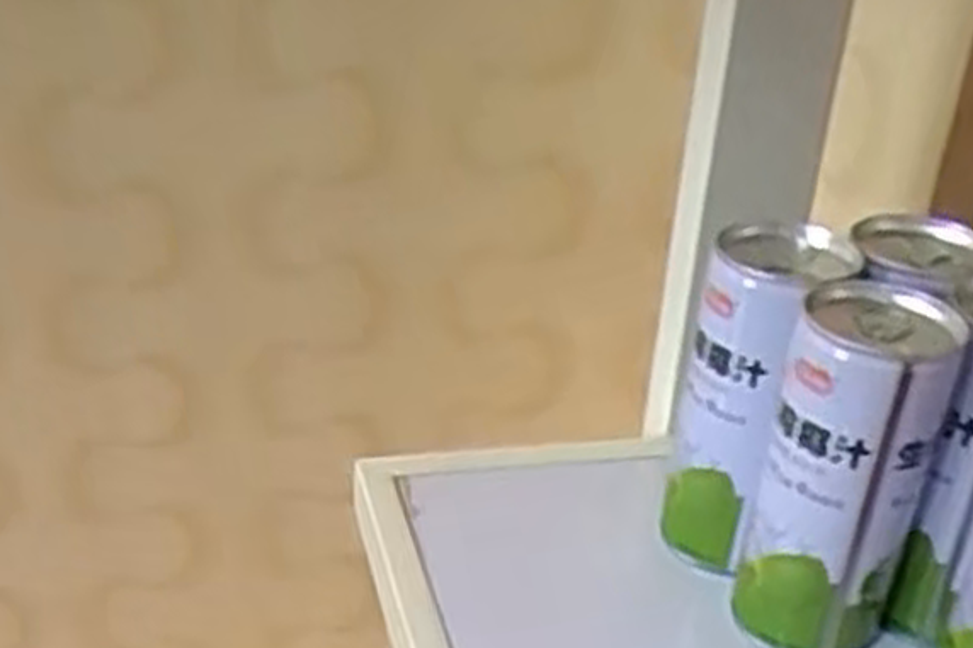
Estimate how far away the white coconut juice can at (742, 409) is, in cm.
48.1
